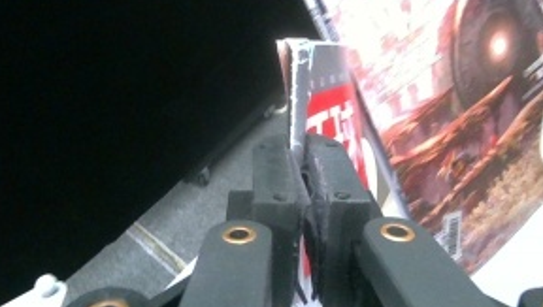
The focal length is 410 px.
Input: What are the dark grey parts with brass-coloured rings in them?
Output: The gripper's fingers
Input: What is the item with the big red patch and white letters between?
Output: Between the gripper's jaws
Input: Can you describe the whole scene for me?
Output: A dark grey gripper is holding a thin printed item by its edge, with a brightly illustrated printed cover beside it on the right. The upper left is almost black, and below that is a grey surface with a pale line across it.
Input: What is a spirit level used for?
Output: A spirit level is used to check whether a surface is perfectly horizontal or vertical.
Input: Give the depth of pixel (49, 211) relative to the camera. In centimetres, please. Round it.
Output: 112
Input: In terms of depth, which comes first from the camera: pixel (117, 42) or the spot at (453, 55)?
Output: spot at (453, 55)
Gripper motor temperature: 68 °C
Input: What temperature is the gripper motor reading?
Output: The gripper motor is reading 68 °C.
